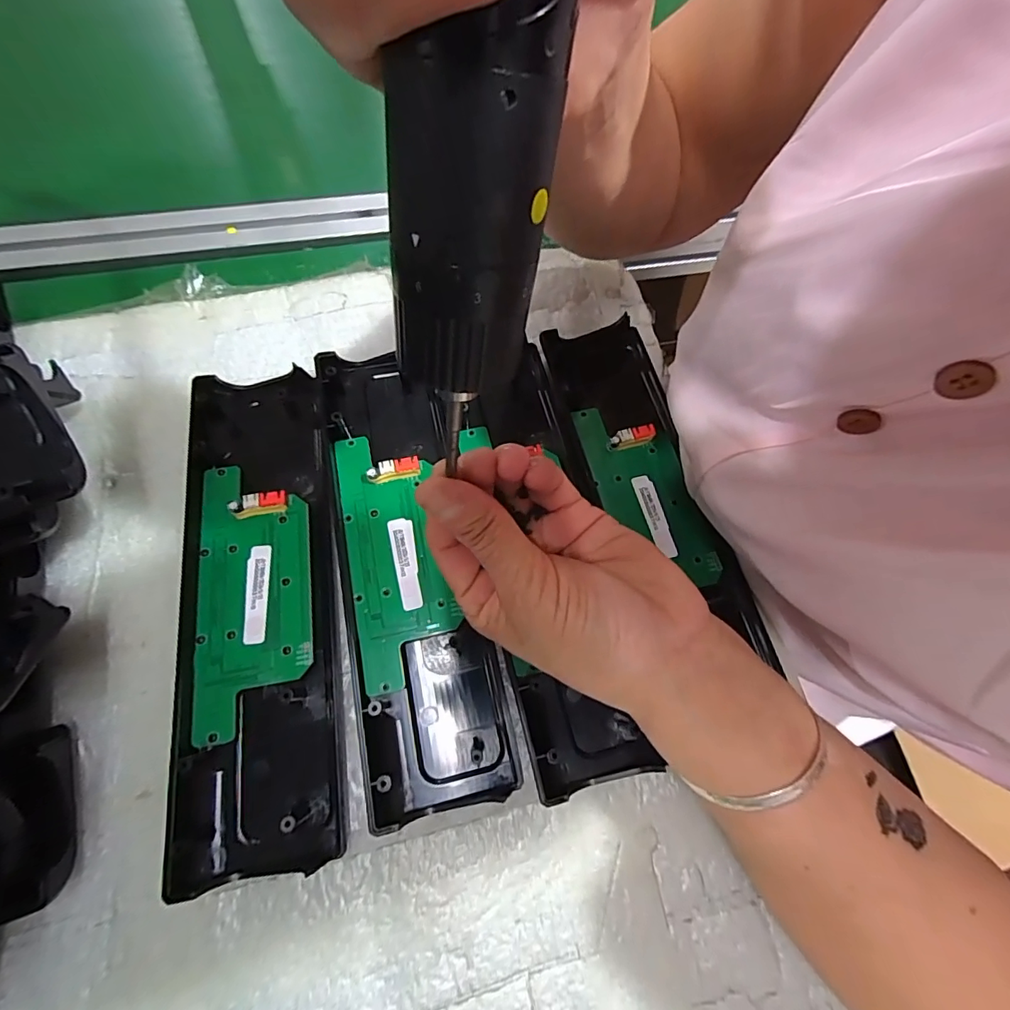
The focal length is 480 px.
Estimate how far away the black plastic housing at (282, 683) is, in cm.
24.0
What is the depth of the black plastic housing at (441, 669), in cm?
25.3
